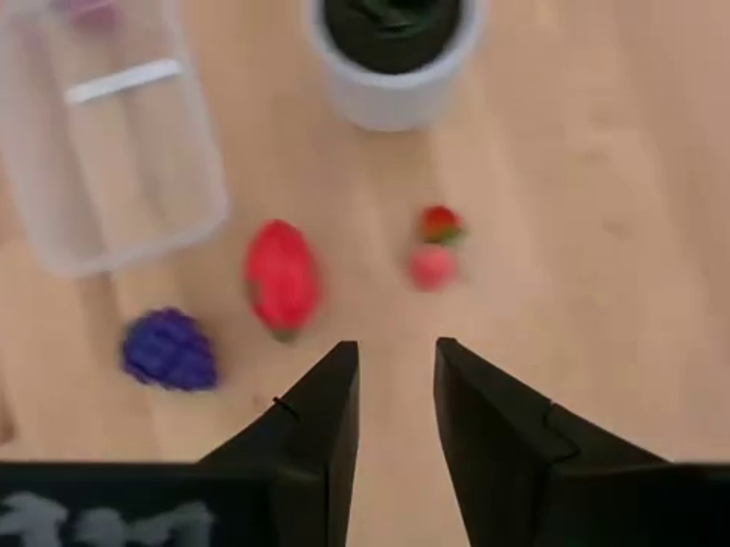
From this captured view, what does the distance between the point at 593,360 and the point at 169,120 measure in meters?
0.332

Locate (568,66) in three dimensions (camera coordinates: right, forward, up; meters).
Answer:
(0.139, 0.339, 0.142)

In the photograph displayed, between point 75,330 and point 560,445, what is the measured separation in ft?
1.147

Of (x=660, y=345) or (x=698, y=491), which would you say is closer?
(x=698, y=491)

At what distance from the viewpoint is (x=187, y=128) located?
33.7 cm

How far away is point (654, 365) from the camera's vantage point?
32.7cm

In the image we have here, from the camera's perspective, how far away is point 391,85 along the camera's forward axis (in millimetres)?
265

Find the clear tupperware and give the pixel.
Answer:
(110, 137)

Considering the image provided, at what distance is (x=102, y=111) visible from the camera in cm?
33.8

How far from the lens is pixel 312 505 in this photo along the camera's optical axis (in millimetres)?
52

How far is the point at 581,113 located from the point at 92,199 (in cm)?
34.3

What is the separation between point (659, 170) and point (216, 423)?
0.343 m

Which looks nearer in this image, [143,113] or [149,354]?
[149,354]

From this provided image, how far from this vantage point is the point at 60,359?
1.077ft

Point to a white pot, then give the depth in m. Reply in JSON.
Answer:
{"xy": [393, 55], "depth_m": 0.264}

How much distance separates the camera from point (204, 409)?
0.327 metres

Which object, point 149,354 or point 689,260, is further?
point 689,260

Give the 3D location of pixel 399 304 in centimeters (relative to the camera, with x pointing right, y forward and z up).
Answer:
(2.3, 33.0, -2.1)

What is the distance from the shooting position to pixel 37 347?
329 millimetres
